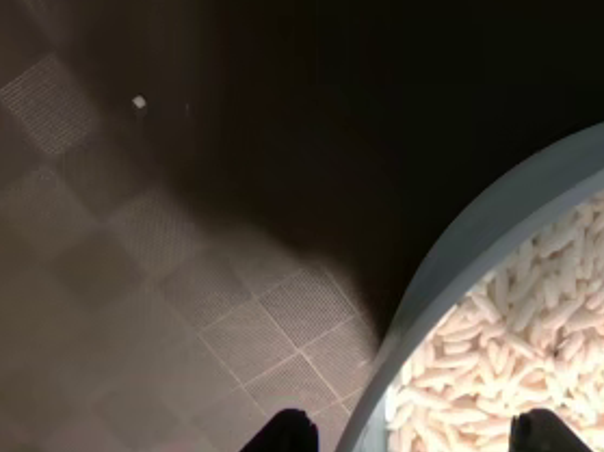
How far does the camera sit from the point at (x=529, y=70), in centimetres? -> 10.6cm
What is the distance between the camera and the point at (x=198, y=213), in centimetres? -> 11.9cm
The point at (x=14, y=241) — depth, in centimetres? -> 12.3cm
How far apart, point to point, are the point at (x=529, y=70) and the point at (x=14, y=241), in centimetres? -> 8.8cm
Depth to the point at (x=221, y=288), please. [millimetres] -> 123mm
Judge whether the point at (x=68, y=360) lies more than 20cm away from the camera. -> no
